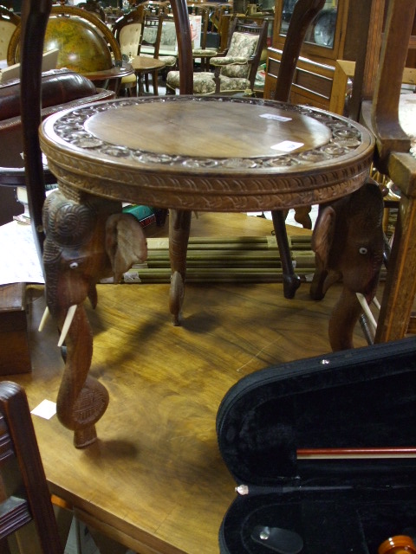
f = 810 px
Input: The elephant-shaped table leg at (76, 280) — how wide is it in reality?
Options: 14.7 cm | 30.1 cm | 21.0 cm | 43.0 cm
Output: 14.7 cm
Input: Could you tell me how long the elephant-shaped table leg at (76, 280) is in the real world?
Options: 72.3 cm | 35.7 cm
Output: 35.7 cm
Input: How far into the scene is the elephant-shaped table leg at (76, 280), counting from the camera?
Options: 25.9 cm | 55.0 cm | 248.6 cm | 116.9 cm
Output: 116.9 cm
